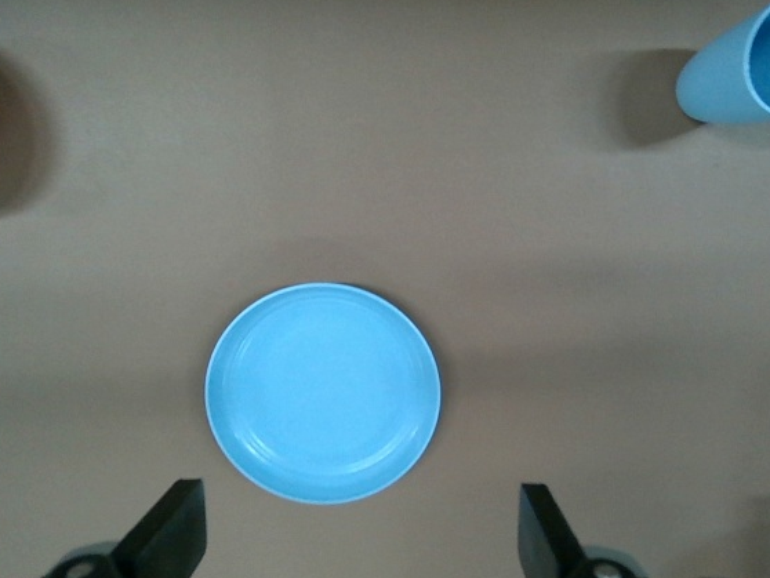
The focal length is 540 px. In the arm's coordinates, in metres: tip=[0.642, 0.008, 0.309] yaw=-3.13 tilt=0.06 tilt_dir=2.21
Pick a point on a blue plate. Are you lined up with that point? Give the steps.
Blue plate: at (323, 392)
Spot straight below the gripper: (373, 314)
Offset right in the image ~ -0.046 m
Offset up in the image ~ -0.070 m
Image right, in the arm's axes = (cos(yaw), sin(yaw)) = (cos(-3.13), sin(-3.13)) = (-1.000, -0.012)
Image up, in the arm's axes = (-sin(yaw), cos(yaw)) = (0.012, -1.000)
Move = offset right * image right + offset up * image up = -0.046 * (-1.000, -0.012) + (-0.070) * (0.012, -1.000) = (0.045, 0.071) m
New position = tip + move = (0.642, 0.008) + (0.045, 0.071) = (0.687, 0.079) m
Distance to move = sqrt(0.045**2 + 0.071**2) = 0.084 m
Lined up (within 0.02 m)? 0.084 >= 0.02, so no
